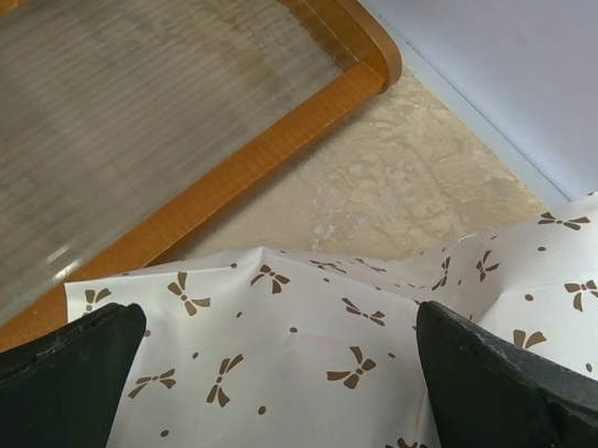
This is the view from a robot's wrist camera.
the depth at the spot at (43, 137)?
9.9 in.
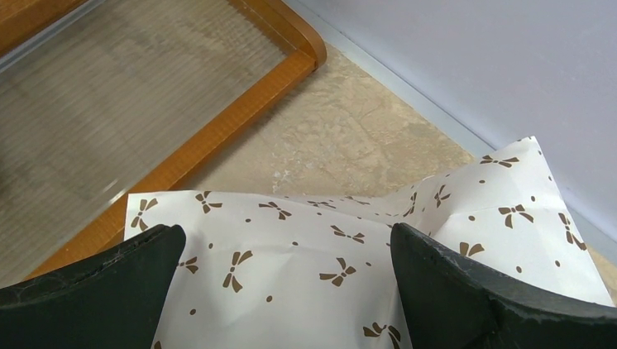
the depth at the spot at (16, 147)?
10.0 in.
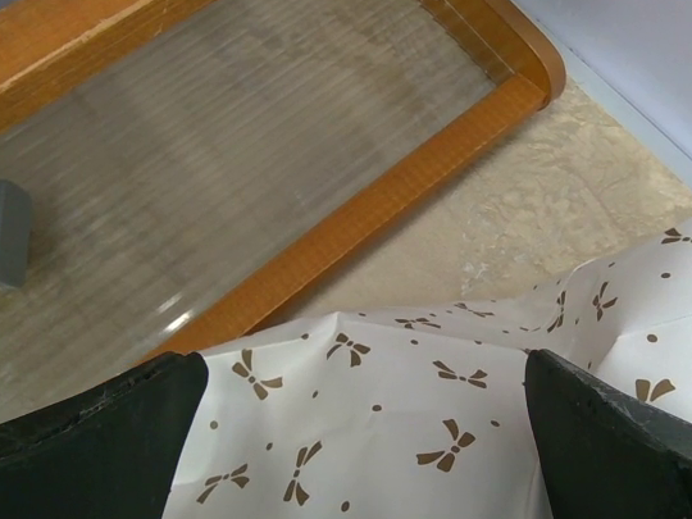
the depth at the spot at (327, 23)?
11.8 in.
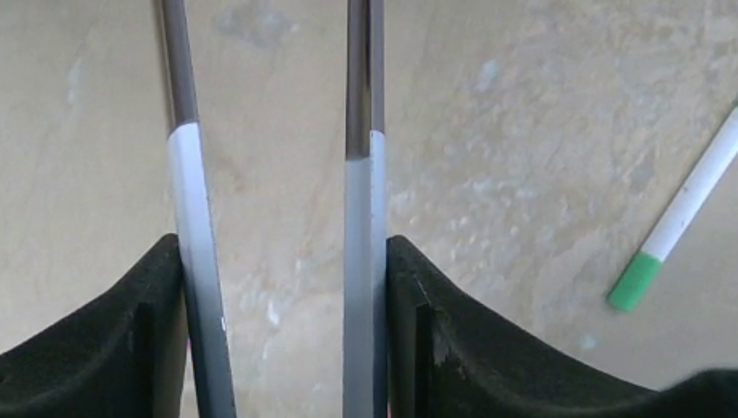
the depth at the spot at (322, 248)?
12.9 in.
